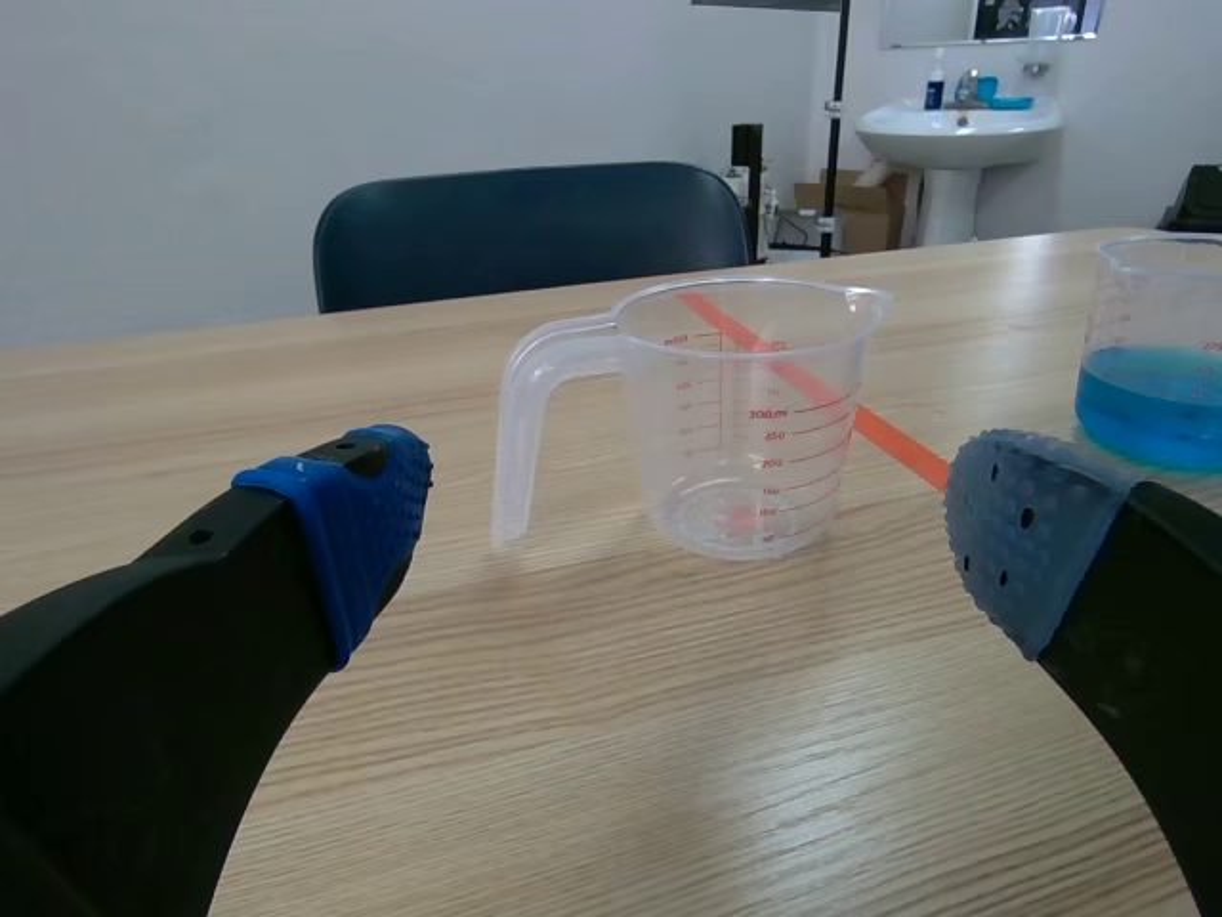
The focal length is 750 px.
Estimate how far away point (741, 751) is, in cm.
19.8
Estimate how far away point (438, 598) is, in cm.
26.3
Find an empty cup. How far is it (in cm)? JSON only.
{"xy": [737, 411], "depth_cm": 23.4}
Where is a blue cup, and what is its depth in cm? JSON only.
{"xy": [1154, 362], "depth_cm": 30.9}
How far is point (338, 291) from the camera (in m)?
0.683
